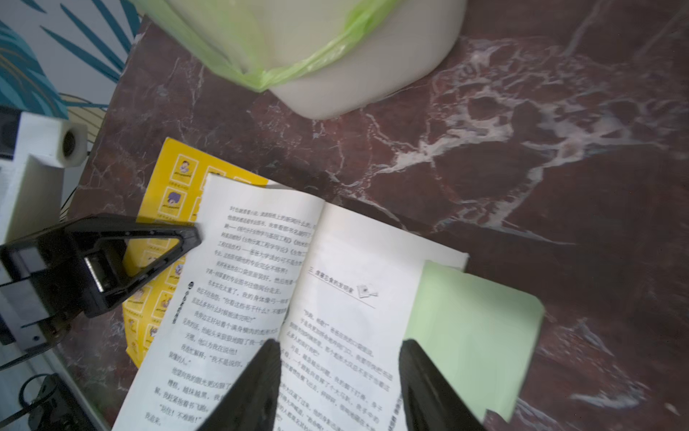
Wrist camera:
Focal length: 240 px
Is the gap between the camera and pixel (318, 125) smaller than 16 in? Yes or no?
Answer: Yes.
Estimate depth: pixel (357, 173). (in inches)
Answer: 9.5
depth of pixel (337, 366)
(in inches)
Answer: 8.0
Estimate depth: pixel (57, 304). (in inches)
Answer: 6.4
